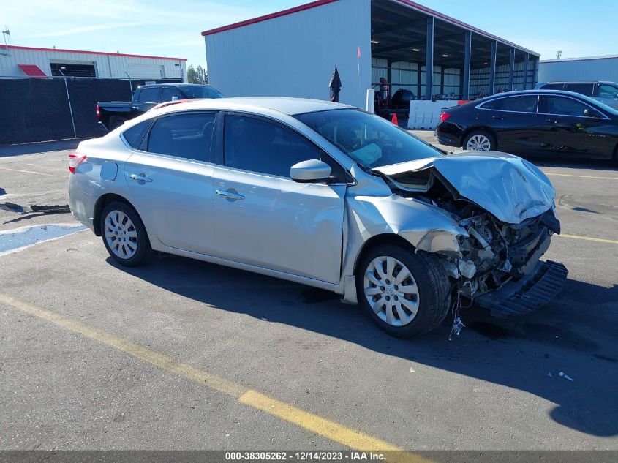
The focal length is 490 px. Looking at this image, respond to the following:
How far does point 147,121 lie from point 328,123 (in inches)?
81.1

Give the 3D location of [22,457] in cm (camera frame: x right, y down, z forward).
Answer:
(-150, 119, 257)

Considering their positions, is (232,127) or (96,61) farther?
(96,61)

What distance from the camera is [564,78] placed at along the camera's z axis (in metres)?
49.5

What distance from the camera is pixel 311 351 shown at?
3.57 meters

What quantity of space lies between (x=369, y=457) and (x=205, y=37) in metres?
29.0

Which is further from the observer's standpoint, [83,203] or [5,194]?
[5,194]

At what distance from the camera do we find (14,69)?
35.6 meters

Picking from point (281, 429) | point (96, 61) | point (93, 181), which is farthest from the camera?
point (96, 61)

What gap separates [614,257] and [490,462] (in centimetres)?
371

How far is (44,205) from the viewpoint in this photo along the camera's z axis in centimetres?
802

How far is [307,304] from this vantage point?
4352mm

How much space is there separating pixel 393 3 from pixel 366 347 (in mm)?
21450

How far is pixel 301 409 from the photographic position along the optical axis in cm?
291

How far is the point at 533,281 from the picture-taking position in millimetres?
4004

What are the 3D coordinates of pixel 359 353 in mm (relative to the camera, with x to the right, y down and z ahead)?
(362, 877, 3516)

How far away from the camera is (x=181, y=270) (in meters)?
5.25

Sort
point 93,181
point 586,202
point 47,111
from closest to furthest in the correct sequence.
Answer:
point 93,181 < point 586,202 < point 47,111

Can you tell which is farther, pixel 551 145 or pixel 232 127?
pixel 551 145

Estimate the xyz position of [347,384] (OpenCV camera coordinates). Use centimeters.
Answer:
(24, 98, 315)

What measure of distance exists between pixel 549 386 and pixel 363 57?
809 inches

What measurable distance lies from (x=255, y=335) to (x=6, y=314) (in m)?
2.25

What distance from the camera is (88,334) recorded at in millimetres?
3875
